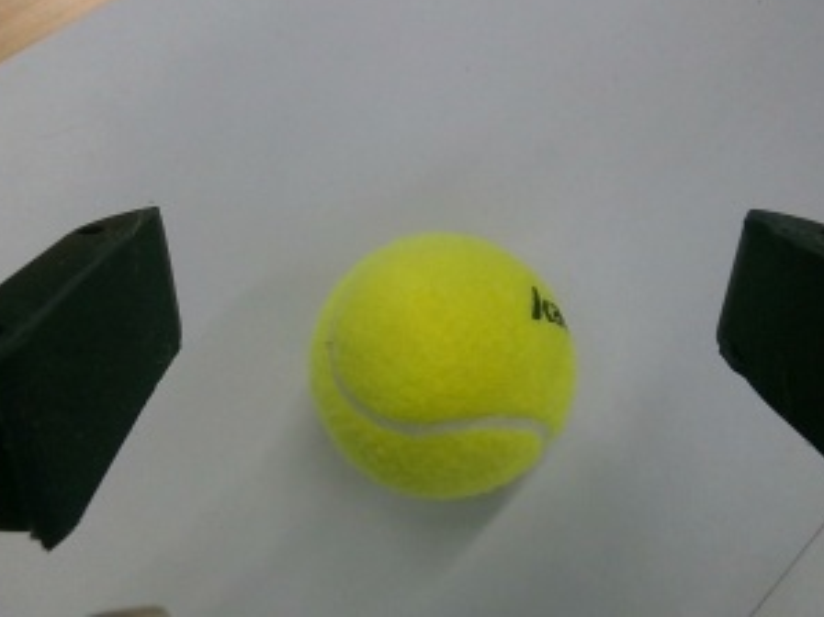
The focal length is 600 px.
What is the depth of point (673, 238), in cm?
20.7
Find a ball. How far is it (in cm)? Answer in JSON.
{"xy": [442, 364], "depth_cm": 12.3}
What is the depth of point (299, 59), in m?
0.223
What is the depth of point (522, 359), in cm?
12.7
